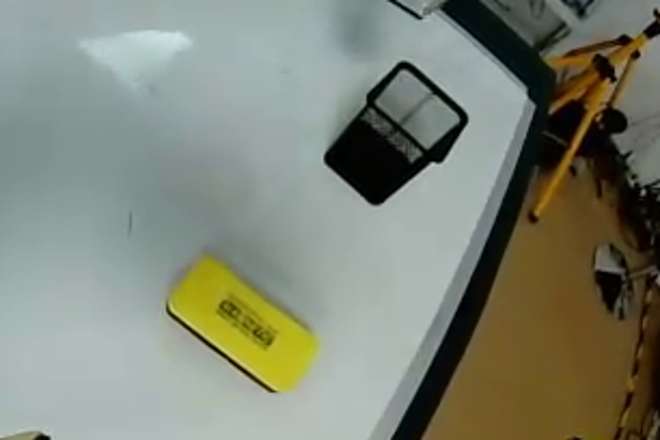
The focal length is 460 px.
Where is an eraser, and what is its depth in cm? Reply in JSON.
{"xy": [238, 322], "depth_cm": 31.4}
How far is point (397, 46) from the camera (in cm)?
52.9
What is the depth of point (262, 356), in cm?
31.3
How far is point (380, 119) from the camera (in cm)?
34.1
